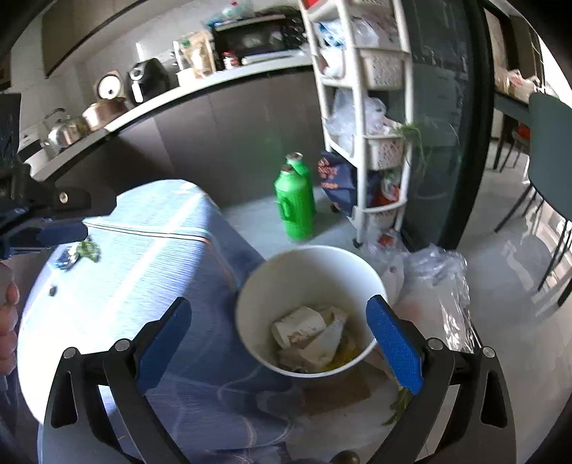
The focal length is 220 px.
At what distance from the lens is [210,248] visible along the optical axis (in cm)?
24.8

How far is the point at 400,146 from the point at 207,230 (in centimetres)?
68.6

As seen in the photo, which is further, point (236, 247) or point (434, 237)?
point (434, 237)

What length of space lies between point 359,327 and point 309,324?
9.2cm

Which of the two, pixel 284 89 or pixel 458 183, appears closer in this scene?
pixel 458 183

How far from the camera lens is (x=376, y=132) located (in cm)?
62.8

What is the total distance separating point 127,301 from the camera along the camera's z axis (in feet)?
0.643

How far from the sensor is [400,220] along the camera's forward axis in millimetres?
847

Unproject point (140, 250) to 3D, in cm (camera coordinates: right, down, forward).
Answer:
(-19.4, 1.5, 26.1)

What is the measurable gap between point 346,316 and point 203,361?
10.88 inches

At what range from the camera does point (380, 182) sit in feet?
2.635

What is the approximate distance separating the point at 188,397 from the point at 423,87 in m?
0.874

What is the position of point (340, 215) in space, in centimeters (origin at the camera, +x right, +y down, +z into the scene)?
(31.4, -12.5, 110.4)

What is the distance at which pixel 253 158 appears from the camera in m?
1.110

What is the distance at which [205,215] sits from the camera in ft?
0.939

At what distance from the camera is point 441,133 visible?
463mm

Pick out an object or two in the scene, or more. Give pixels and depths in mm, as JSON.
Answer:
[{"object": "white trash bin", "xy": [307, 264], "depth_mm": 358}, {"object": "green bottle", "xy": [295, 207], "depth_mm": 901}, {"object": "paper cup", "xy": [299, 323], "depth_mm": 370}, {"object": "white shelf trolley", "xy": [359, 119], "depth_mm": 556}]

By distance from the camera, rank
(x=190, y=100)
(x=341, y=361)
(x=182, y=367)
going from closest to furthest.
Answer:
(x=182, y=367) → (x=341, y=361) → (x=190, y=100)
